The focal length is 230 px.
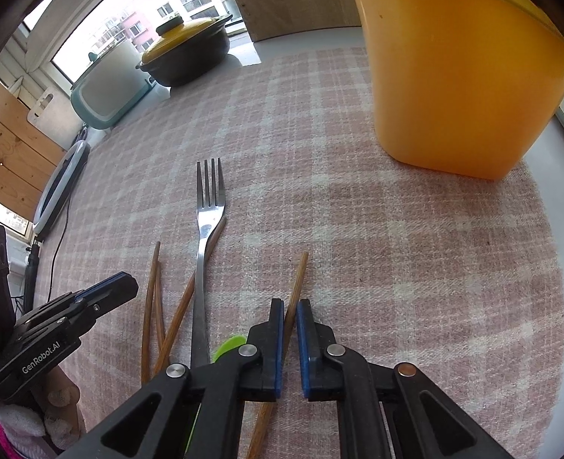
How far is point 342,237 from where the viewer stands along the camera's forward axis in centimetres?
14.0

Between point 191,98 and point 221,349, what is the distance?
1.038 feet

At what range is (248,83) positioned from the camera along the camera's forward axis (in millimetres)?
247

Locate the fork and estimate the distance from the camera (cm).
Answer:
(205,223), 17.0 cm

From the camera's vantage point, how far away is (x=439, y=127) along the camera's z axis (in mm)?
99

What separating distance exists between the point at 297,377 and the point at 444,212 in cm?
13.9

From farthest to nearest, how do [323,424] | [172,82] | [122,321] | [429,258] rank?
[172,82] → [122,321] → [429,258] → [323,424]

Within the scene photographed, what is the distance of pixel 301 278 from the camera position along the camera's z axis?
0.444 ft

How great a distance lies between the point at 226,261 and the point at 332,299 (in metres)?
0.08

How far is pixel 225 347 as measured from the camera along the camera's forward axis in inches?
4.88

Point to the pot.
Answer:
[188,46]

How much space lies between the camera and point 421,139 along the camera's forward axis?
0.12 metres

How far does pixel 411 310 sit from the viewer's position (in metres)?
0.11

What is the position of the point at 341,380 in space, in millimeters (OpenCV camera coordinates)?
(19, 49, 62)

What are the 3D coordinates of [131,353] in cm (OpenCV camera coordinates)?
(-13.3, 10.5, 14.9)

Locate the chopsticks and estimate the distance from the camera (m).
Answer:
(297, 284), 0.134 m

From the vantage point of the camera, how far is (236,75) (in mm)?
268

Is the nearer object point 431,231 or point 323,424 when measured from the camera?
point 323,424

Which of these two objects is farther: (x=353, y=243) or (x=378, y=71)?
(x=353, y=243)

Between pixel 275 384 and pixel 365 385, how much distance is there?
0.03 meters
